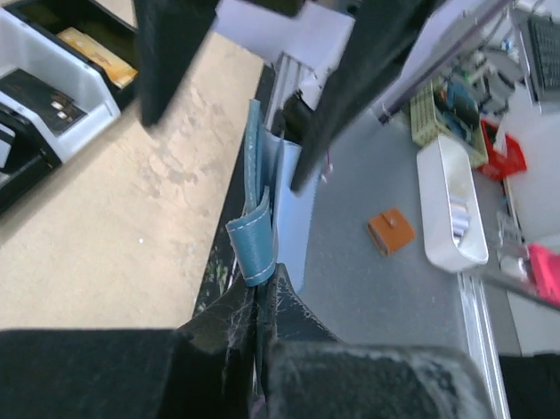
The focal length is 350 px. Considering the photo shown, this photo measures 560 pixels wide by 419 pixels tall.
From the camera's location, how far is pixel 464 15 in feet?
2.331

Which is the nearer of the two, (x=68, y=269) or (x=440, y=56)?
(x=68, y=269)

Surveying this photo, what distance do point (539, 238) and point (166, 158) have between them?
301.6 cm

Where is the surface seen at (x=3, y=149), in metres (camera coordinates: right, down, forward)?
(-0.339, -0.074, 0.426)

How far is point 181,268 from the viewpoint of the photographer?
0.492m

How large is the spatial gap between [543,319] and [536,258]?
157.9cm

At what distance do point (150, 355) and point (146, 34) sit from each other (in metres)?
0.133

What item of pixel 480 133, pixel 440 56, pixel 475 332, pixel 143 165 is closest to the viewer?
pixel 143 165

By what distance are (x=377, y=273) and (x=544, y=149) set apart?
9.932 ft

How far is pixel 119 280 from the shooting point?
44.7 cm

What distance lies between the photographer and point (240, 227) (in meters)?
0.110

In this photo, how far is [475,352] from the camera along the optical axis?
2.236ft

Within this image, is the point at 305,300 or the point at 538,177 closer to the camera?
the point at 305,300

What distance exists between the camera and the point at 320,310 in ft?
1.832

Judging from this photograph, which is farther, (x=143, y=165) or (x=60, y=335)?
(x=143, y=165)

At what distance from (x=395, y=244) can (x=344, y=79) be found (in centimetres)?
61.4

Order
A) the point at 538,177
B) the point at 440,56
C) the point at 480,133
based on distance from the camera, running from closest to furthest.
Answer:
1. the point at 440,56
2. the point at 480,133
3. the point at 538,177

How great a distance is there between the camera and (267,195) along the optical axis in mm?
125

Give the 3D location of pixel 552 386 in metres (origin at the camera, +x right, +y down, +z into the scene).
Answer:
(0.710, 0.461, 0.876)

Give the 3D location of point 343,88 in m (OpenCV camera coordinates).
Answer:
(0.023, -0.043, 0.123)

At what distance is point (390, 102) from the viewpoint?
2.911ft

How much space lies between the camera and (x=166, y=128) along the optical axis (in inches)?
23.29

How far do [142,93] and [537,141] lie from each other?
3613 millimetres
